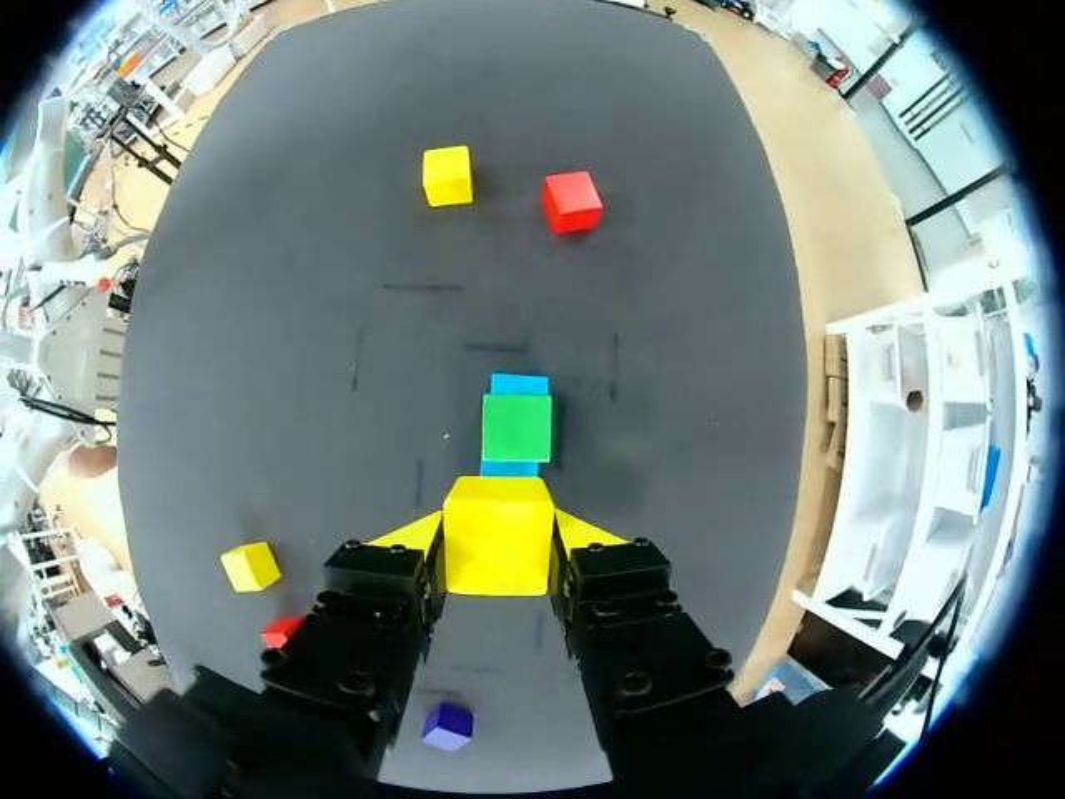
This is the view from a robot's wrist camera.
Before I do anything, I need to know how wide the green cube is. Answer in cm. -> 3.0cm.
